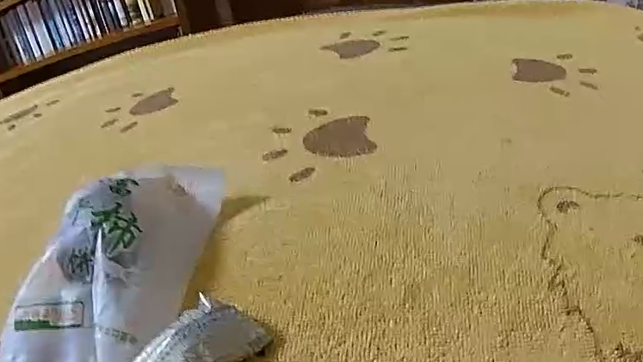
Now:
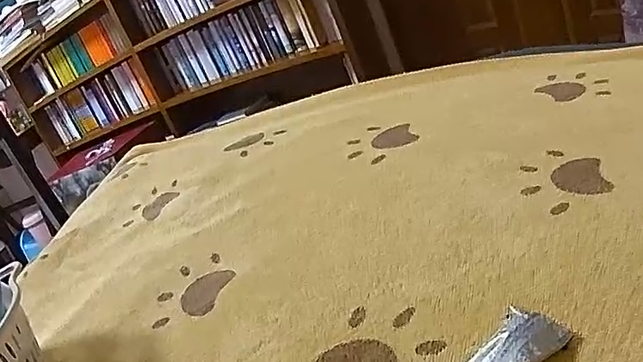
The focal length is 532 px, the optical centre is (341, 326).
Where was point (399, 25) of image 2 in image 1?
out of view
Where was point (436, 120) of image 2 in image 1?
[205, 82]
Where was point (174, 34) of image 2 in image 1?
[13, 4]
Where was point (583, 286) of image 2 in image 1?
[305, 269]
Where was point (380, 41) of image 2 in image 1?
[219, 15]
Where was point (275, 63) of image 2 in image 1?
[108, 36]
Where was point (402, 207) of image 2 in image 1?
hidden
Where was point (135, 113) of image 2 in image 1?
out of view
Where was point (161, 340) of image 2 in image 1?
out of view
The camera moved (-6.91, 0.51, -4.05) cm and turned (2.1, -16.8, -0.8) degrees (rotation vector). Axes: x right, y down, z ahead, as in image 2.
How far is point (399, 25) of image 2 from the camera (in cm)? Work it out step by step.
In image 1: out of view, so can't triangulate
Depth ≈ 157.0 cm
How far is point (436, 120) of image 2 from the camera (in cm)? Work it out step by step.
In image 1: (205, 82)
Lens distortion: too large to triangulate
Depth ≈ 40.3 cm
